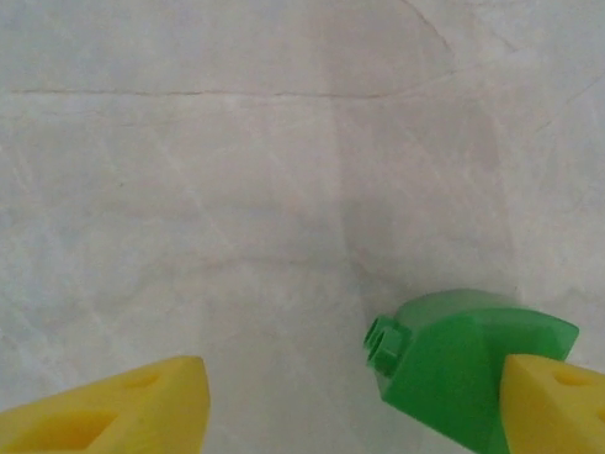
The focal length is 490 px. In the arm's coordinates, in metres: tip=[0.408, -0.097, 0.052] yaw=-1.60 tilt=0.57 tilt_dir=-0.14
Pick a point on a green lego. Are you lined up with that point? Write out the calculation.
Green lego: at (456, 376)
Spot straight below the gripper: (345, 350)
Offset right in the image ≈ 0.020 m
Offset up in the image ≈ 0.000 m
Image right, in the arm's axes = (cos(yaw), sin(yaw)) = (cos(-1.60), sin(-1.60)) = (-0.029, -1.000)
Image up, in the arm's axes = (-sin(yaw), cos(yaw)) = (1.000, -0.029)
Move = offset right × image right + offset up × image up = 0.020 × (-0.029, -1.000) + 0.000 × (1.000, -0.029) = (-0.001, -0.020) m
Target = tip + move = (0.408, -0.097) + (-0.001, -0.020) = (0.407, -0.117) m
Distance to move = √((-0.001)² + (-0.020)²) = 0.02002 m
Lined up (within 0.02 m)? 0.02002 ≥ 0.02, so no
